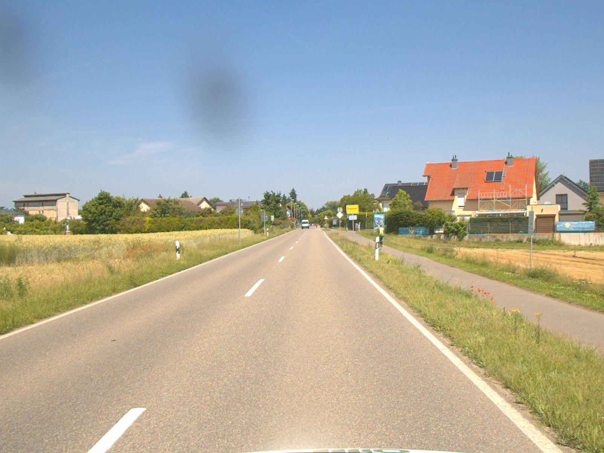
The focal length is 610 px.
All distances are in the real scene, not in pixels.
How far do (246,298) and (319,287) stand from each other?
288 centimetres

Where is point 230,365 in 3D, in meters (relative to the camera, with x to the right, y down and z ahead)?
(-0.76, 1.42, 6.59)

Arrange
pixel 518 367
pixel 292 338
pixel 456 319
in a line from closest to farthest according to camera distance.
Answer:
pixel 518 367 < pixel 292 338 < pixel 456 319

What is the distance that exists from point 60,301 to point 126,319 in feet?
8.87

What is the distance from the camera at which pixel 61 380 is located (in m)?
6.16

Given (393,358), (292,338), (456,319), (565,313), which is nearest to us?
(393,358)

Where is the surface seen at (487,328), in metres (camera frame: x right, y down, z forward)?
(2.52, 1.32, 8.20)

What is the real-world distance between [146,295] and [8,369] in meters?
7.09

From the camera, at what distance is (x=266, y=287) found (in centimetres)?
1466

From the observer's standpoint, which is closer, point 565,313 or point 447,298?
point 447,298

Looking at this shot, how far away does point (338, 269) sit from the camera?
19.9 meters

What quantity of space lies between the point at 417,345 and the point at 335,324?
1.96 m

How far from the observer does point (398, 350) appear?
286 inches

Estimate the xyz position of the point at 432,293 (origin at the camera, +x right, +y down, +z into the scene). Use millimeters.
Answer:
(2539, 1256, 11822)

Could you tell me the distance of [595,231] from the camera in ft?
218

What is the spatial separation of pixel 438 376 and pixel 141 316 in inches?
240

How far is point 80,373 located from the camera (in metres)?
6.48

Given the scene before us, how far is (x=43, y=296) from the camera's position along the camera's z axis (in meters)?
13.0

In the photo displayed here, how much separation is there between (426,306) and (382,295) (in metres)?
2.66

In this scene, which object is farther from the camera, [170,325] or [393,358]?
[170,325]

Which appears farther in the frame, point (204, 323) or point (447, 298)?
point (447, 298)

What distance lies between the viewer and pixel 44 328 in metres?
9.72

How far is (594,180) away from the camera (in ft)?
255
